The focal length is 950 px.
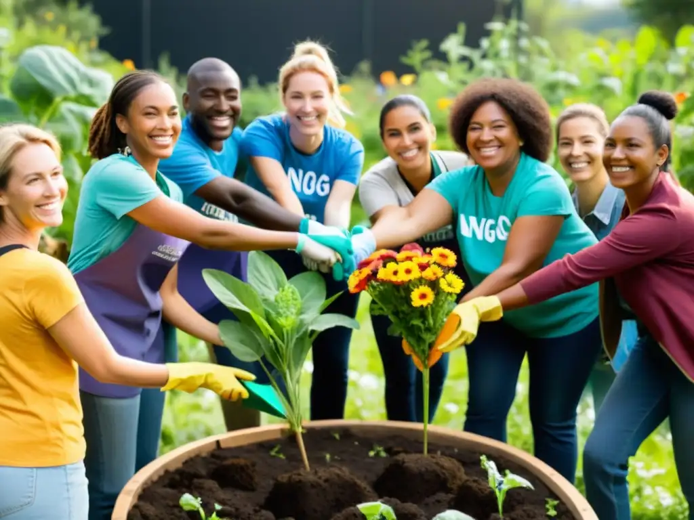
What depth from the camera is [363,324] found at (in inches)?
220

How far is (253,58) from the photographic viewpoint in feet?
26.9

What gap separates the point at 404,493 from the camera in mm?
2533

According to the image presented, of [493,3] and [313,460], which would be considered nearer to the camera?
[313,460]

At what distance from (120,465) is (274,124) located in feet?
4.25

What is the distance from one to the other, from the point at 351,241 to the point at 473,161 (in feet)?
1.84

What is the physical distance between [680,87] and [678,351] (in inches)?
164

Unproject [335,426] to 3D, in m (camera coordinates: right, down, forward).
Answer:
(-0.04, 0.52, 2.97)

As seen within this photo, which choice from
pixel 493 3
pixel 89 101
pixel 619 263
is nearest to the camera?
pixel 619 263

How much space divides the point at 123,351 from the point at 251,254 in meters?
0.47

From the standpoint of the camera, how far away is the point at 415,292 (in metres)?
2.49

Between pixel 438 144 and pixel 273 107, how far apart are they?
1.32 m

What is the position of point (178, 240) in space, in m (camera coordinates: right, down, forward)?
(-0.48, -0.05, 2.67)

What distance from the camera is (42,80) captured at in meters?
4.21

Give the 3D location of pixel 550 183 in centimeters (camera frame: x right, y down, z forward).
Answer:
(60, -23, 278)

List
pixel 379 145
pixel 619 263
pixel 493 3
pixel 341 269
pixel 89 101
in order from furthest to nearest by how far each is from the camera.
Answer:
pixel 493 3
pixel 379 145
pixel 89 101
pixel 341 269
pixel 619 263

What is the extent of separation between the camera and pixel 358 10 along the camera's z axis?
8164 millimetres

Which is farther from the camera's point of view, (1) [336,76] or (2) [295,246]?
(1) [336,76]

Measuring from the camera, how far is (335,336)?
11.0ft

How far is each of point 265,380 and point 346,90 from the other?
147 inches

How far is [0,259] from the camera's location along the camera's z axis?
191cm

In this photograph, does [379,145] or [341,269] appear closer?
[341,269]

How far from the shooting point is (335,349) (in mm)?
3361
